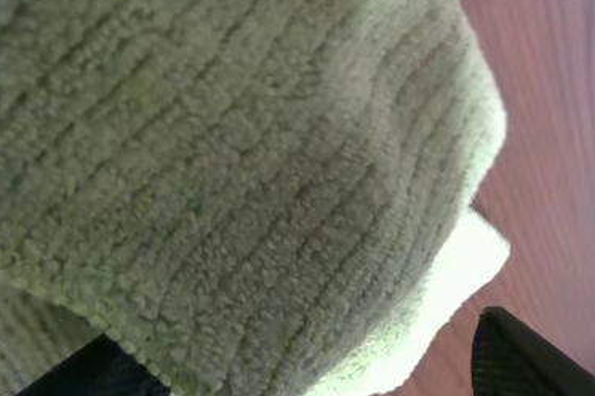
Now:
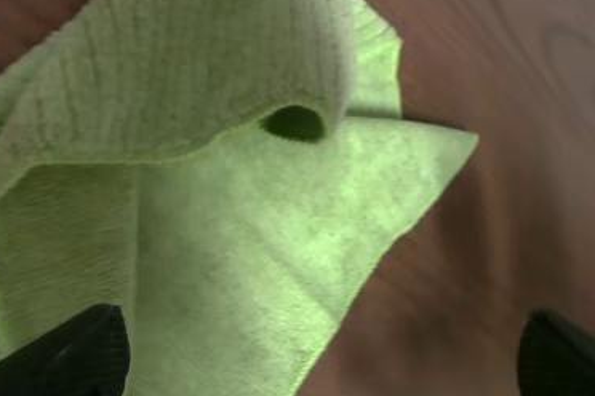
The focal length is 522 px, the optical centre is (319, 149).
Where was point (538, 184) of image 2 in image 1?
[553, 299]
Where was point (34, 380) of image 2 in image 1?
on the gripper
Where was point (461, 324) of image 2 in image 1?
out of view
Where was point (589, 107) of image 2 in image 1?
out of view
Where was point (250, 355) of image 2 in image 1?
out of view
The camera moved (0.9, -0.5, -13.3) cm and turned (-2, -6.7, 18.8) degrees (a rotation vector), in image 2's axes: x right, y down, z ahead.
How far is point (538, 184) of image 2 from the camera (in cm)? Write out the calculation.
Same point in image 1: (553, 299)
Lens distortion: small
Without the rotation = (553, 299) rotated by (2, 6.7, -18.8) degrees = (664, 191)
Shift in x = 664 - 538 = 126 px
Pixels from centre = 664 - 319 = 345 px
Depth = (focal length · move right - pixels from centre · move ahead) / shift = (522 · 0.9 - 345 · (-13.3)) / 126 = (469.8 - (-4588.5)) / 126 = 5058.3 / 126 = 40.1 cm
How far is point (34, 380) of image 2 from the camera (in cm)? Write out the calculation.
Same point in image 1: it moves with the camera, so can't triangulate
Depth ≈ 6.7 cm
